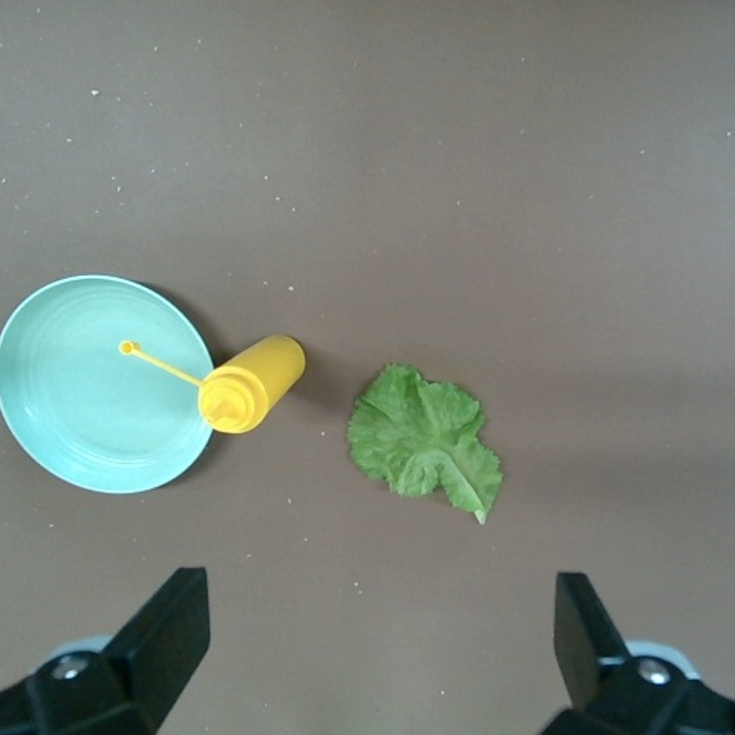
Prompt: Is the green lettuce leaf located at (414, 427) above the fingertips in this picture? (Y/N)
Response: Y.

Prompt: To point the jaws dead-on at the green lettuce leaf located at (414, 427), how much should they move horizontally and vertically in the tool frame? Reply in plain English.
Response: To line the gripper up with the green lettuce leaf located at (414, 427) in its own frame, it should move 0.3 cm right and 3.7 cm down.

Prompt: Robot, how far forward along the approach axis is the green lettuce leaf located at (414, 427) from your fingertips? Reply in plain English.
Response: For the fingertips to be even with the green lettuce leaf located at (414, 427), the arm must advance 37.6 cm.

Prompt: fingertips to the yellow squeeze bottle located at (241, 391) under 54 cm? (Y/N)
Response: Y

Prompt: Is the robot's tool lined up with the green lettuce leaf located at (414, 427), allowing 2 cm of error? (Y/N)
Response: N

